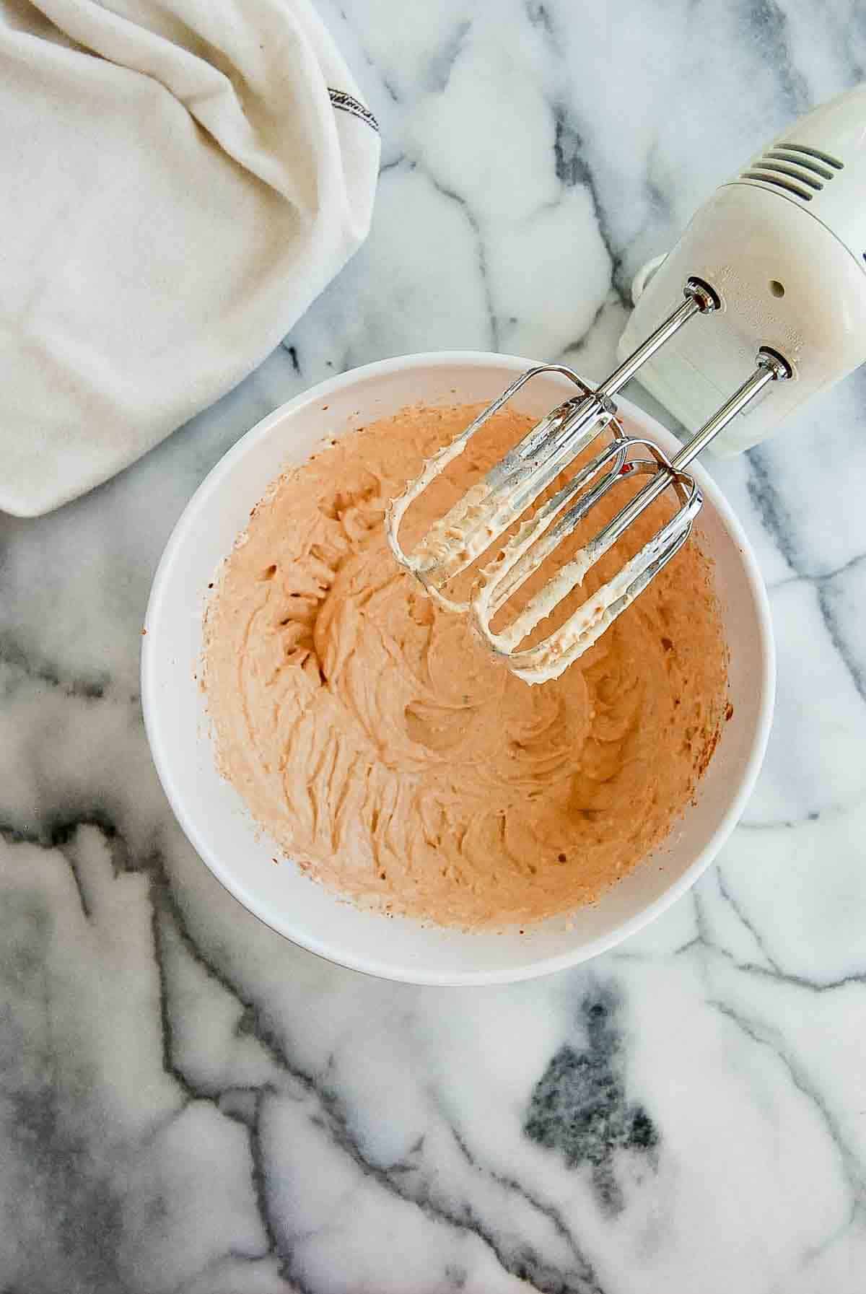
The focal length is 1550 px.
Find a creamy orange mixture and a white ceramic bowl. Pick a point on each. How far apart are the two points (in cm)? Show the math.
Creamy orange mixture: pixel (440, 709), depth: about 65.5 cm
White ceramic bowl: pixel (234, 822), depth: about 60.6 cm
Difference across the image: about 9.1 cm
Depth difference = 65.5 - 60.6 = 4.9 cm
Distance = sqrt(difference across the image^2 + depth difference^2) = sqrt(9.1^2 + 4.9^2) = 10.3 cm
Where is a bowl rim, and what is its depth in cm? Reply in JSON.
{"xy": [317, 941], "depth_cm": 57.7}
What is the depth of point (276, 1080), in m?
0.661
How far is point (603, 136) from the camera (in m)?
0.655
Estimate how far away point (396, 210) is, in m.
0.656
